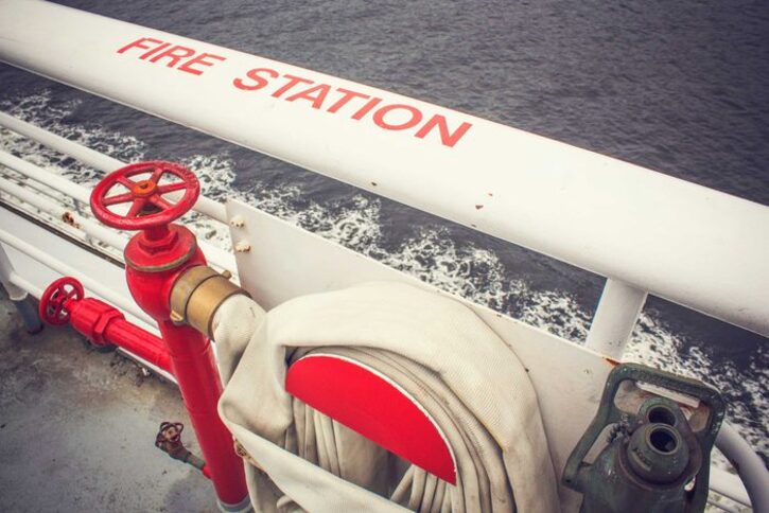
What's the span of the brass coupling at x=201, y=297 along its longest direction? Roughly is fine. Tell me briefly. Looks like 0.1 metres.
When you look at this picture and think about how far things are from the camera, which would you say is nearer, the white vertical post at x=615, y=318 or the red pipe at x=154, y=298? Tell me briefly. The white vertical post, I think.
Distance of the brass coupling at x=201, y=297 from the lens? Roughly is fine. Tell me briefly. Approximately 1.2 metres.
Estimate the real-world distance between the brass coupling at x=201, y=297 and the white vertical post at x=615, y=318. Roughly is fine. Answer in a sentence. It comes to 0.6 metres.
